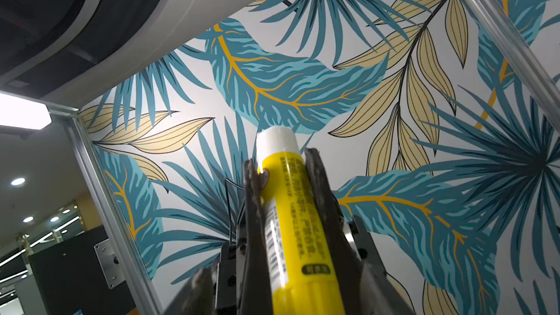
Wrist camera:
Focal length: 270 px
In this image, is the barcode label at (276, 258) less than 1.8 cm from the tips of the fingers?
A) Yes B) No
A
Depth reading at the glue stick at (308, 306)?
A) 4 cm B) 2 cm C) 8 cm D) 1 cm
C
